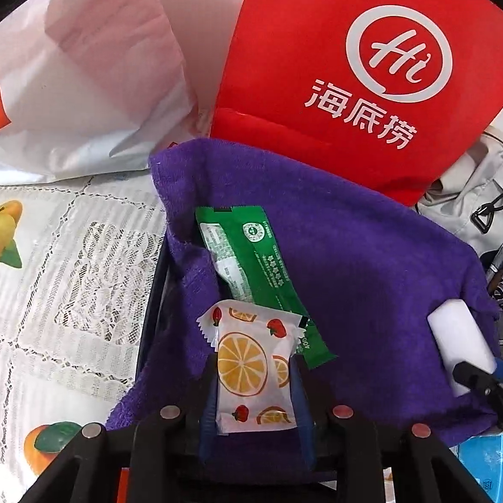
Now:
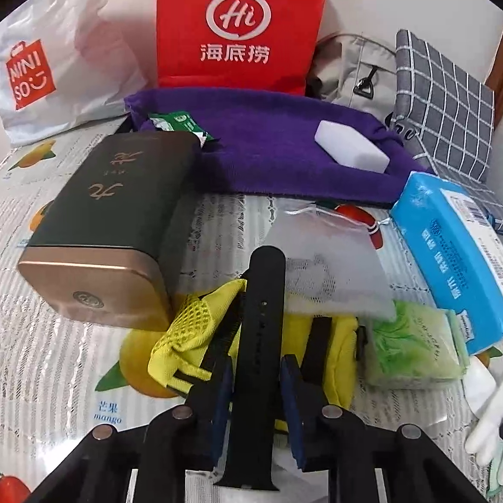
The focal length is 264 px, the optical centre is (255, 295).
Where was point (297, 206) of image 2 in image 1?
hidden
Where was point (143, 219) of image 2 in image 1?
out of view
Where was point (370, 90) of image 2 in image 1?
[488, 221]
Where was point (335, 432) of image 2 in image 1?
on the gripper
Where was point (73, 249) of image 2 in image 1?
out of view
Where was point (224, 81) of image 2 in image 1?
[325, 154]
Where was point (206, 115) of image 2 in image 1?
[293, 228]
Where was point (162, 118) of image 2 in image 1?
[223, 233]
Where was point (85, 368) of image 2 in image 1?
out of view
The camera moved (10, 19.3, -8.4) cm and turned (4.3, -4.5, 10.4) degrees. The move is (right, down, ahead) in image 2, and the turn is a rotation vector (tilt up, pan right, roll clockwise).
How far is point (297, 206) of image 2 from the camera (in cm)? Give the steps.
In image 1: hidden, so can't triangulate
Estimated depth ≈ 21.2 cm
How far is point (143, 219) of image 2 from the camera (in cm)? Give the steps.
In image 1: out of view, so can't triangulate
Estimated depth ≈ 10.6 cm
